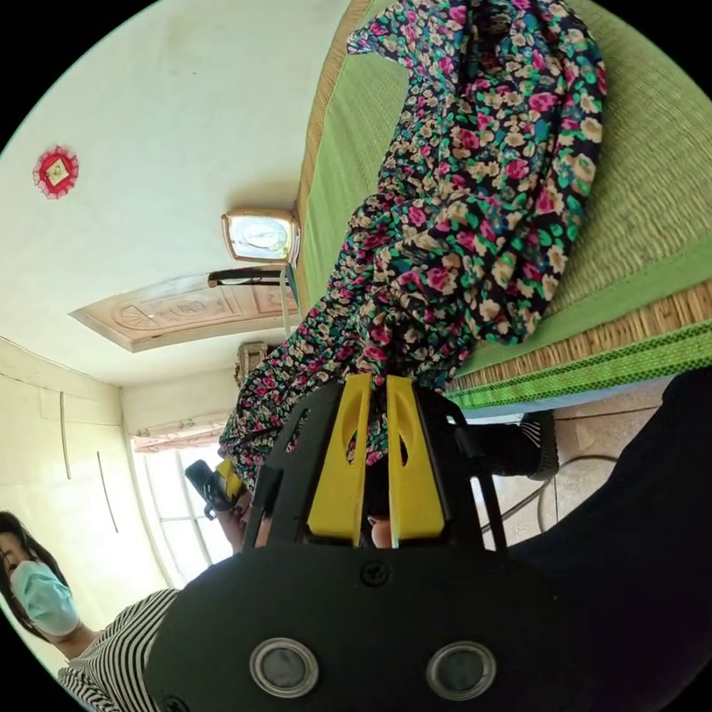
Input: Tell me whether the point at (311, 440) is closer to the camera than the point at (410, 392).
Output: yes
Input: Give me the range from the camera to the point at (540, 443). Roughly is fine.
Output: It's roughly 0.53 m from the lens.
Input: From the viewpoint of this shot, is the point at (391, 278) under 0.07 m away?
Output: no
